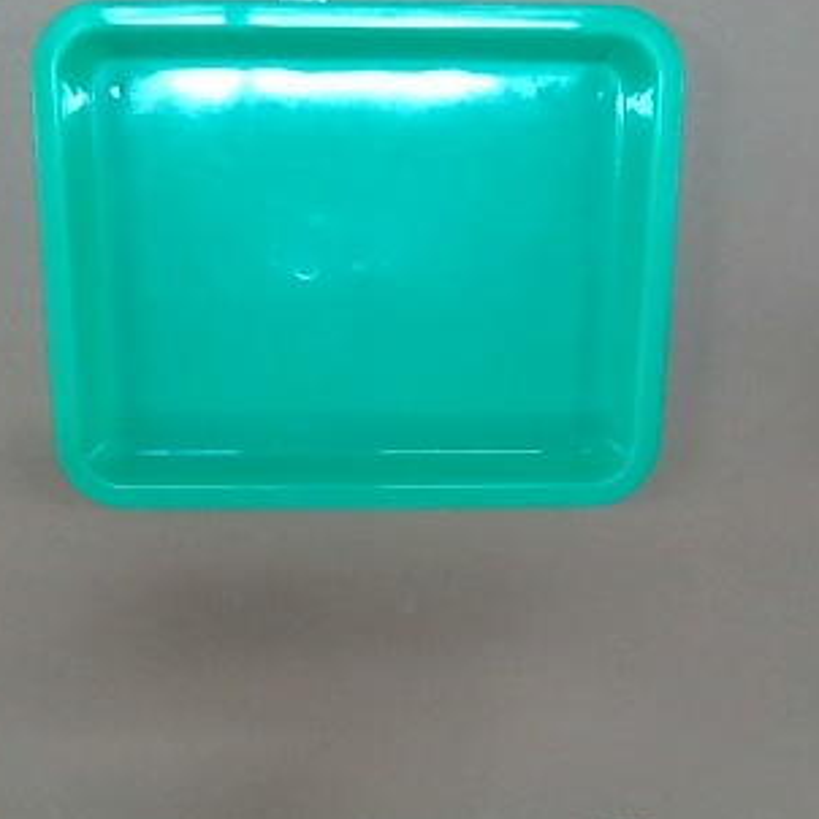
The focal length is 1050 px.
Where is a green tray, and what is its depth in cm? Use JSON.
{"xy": [356, 242], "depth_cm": 58.2}
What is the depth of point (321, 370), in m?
0.599
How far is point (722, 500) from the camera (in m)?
0.625
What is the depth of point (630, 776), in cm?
66.8
